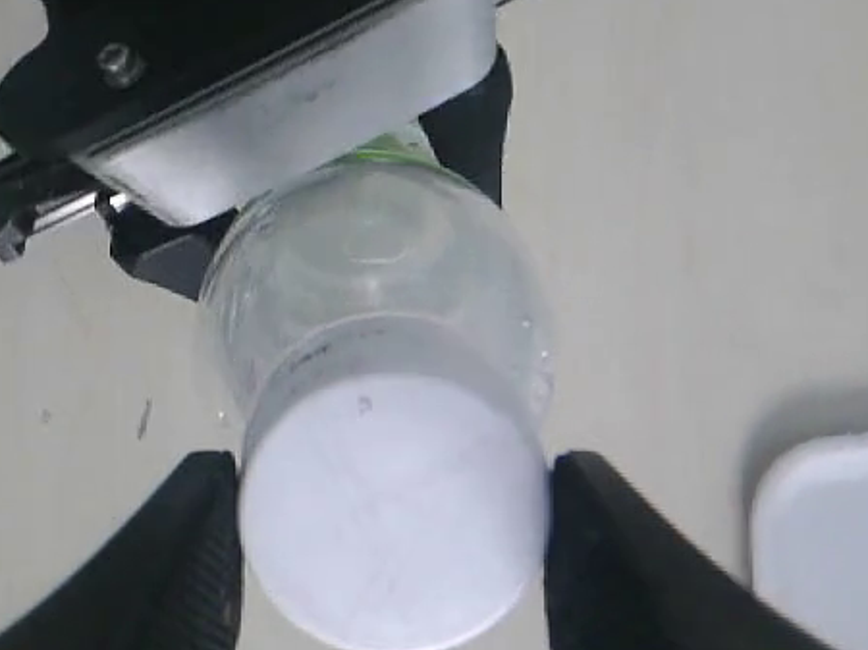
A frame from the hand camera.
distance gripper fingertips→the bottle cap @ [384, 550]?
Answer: 2.8 centimeters
